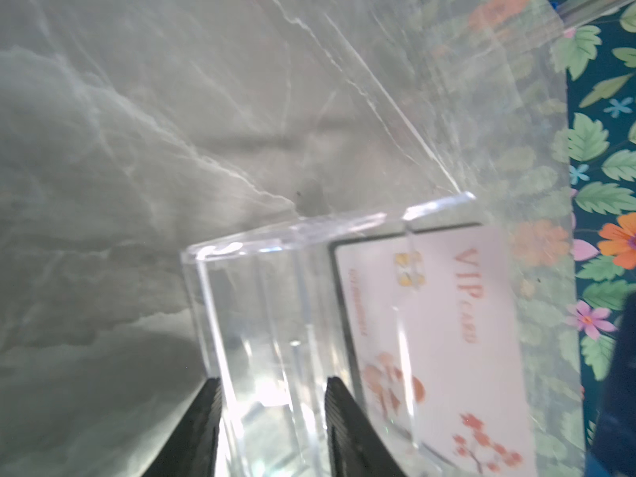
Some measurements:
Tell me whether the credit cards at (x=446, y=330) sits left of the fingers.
no
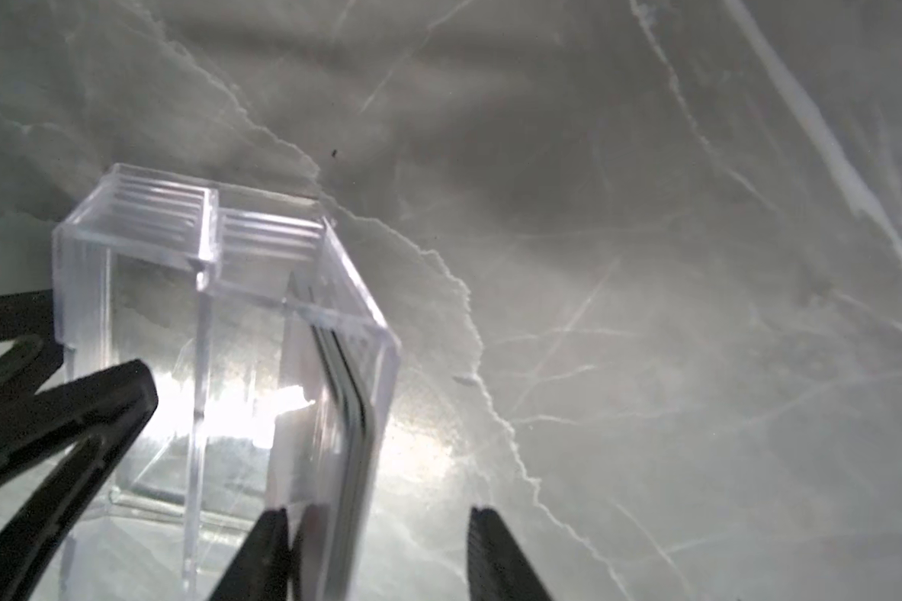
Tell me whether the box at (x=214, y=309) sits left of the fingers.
yes
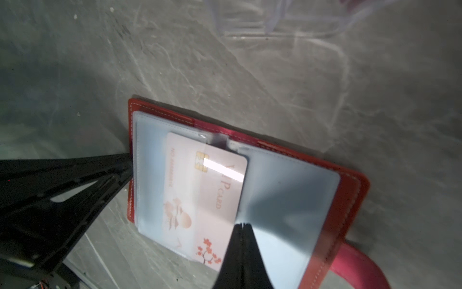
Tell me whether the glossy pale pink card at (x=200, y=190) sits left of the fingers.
yes
